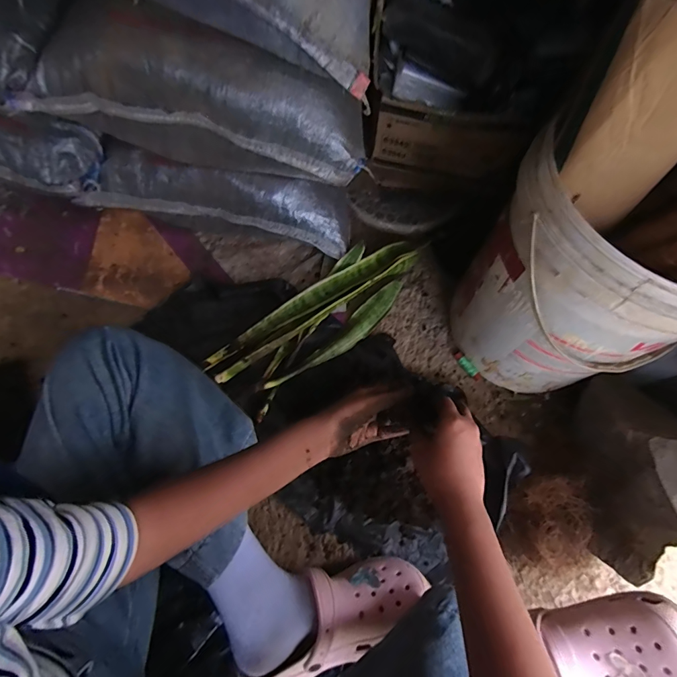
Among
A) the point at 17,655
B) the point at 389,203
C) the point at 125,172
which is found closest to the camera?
the point at 17,655

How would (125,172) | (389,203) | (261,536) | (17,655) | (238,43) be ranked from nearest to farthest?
(17,655) < (238,43) < (261,536) < (125,172) < (389,203)

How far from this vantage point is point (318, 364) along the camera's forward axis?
66.8cm

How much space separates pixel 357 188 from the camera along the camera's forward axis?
0.778 metres

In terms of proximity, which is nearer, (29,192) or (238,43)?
(238,43)

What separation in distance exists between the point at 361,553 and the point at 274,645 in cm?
16.4

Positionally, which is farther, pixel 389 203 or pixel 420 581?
pixel 389 203

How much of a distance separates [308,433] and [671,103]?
43.2 cm

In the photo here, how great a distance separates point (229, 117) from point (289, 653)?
2.215ft

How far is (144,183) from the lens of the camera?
2.197 ft

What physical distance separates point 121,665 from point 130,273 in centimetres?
56.4

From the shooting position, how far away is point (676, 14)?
0.267 metres

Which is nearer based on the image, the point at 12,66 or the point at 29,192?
the point at 12,66

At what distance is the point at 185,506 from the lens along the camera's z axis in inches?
15.62

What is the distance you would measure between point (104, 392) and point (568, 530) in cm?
64.3

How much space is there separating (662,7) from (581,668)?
1.989 ft

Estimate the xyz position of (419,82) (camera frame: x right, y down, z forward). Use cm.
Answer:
(12.9, -40.9, 62.6)

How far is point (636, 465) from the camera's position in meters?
0.515

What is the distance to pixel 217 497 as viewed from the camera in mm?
408

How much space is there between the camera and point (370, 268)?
0.718m

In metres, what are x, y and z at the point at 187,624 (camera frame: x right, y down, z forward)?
(-0.203, 0.386, 0.528)

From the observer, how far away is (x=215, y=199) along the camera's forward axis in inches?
26.02

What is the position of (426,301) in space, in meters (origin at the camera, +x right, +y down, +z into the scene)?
(0.166, -0.070, 0.738)
